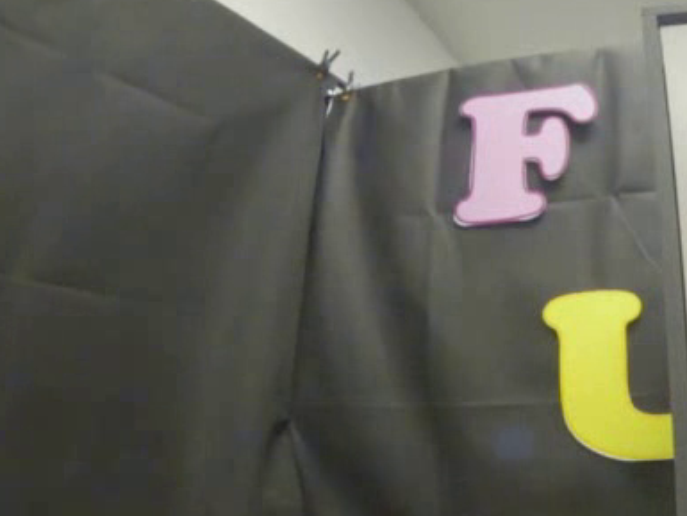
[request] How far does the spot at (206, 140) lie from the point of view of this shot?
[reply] About 115.9 cm
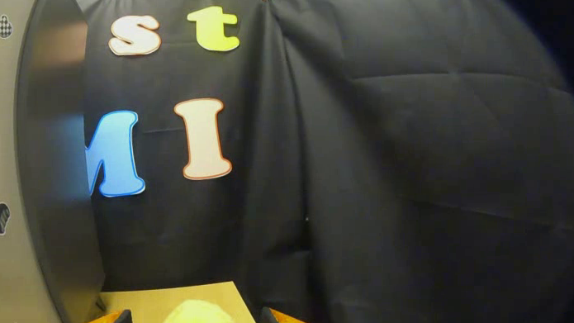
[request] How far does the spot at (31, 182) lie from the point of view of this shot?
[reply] About 24.4 cm
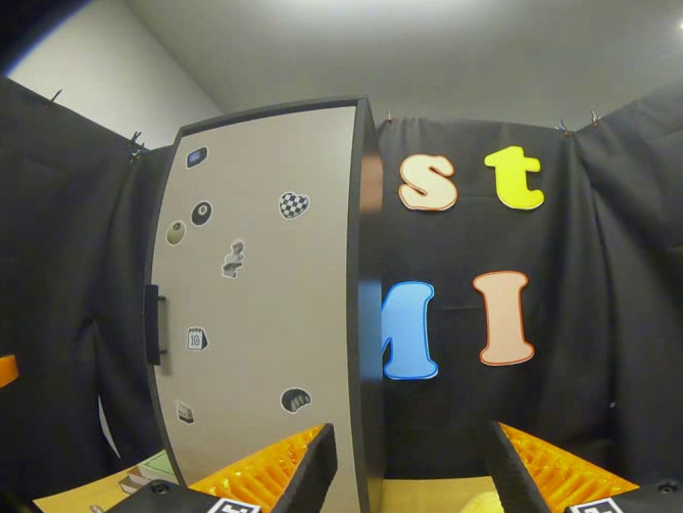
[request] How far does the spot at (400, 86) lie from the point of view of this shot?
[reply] About 119.9 cm
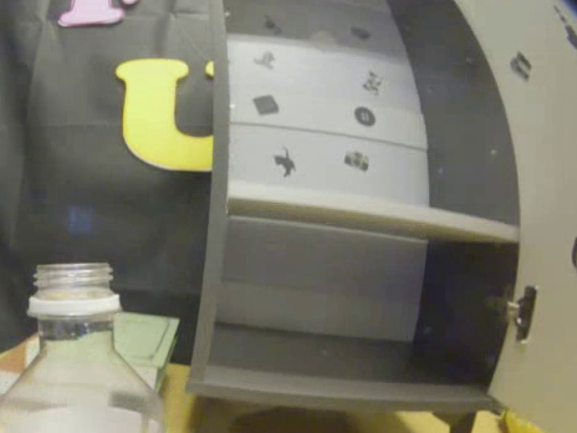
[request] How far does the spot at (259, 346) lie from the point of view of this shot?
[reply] About 54.4 cm
